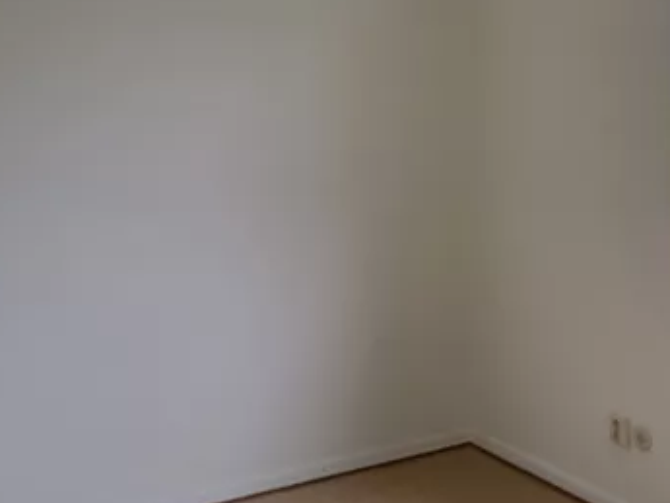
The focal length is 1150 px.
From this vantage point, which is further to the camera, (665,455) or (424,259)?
(424,259)

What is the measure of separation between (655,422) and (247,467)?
1.41 metres

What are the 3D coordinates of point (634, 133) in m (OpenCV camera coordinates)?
(0.94, -0.37, 3.54)

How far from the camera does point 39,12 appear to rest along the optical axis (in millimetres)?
3525

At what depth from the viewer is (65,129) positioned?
3627 millimetres

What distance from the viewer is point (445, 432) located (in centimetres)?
450

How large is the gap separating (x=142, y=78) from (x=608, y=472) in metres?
2.00

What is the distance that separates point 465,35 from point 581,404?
1.40 metres

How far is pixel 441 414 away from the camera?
176 inches

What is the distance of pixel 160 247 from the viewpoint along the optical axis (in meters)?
3.83

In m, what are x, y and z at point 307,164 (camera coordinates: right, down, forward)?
(-0.09, -0.31, 4.02)

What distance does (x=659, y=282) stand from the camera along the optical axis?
11.6ft

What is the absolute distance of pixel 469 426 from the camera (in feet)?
15.0

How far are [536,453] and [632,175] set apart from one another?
3.87ft

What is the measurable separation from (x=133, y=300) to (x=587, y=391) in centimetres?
154

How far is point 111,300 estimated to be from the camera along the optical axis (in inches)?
149

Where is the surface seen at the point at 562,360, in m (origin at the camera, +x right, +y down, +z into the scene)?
(0.79, 0.38, 4.03)

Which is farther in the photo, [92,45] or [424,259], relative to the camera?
[424,259]

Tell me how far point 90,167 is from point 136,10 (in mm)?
519

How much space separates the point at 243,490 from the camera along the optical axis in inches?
162
